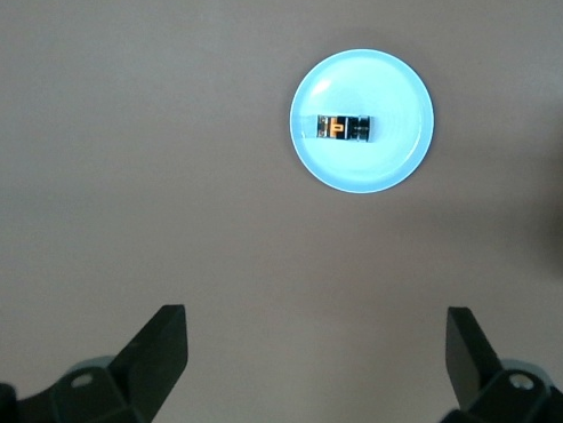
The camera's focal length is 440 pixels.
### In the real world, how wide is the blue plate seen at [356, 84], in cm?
18.7cm

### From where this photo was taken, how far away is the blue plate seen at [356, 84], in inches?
22.9in

